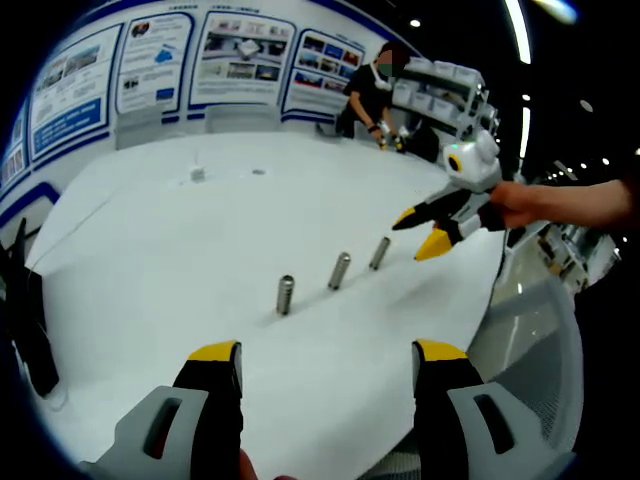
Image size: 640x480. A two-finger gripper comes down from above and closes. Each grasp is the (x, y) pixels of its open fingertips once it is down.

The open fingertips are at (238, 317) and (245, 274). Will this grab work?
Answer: No

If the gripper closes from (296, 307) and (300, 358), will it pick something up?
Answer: No

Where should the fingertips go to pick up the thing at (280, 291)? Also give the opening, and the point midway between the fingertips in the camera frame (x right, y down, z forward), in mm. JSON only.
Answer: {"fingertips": [[274, 281], [295, 316]], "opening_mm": 50, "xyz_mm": [-42, 56, 218]}

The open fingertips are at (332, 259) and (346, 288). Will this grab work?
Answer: Yes

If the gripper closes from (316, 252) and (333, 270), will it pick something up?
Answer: No

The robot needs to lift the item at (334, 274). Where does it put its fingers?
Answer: [[334, 264], [344, 283]]

